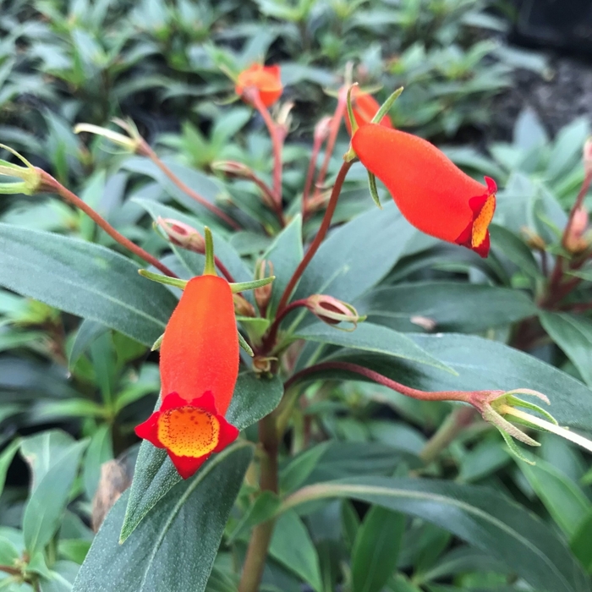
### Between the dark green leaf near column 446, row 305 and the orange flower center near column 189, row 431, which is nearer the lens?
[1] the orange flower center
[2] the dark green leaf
1

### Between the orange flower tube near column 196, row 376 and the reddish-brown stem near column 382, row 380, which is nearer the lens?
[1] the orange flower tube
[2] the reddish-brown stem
1

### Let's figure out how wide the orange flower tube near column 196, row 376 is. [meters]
0.010 m

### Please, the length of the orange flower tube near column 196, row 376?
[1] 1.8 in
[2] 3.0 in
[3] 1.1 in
3

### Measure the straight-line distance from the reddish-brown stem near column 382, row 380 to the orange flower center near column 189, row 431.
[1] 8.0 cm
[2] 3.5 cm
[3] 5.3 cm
2

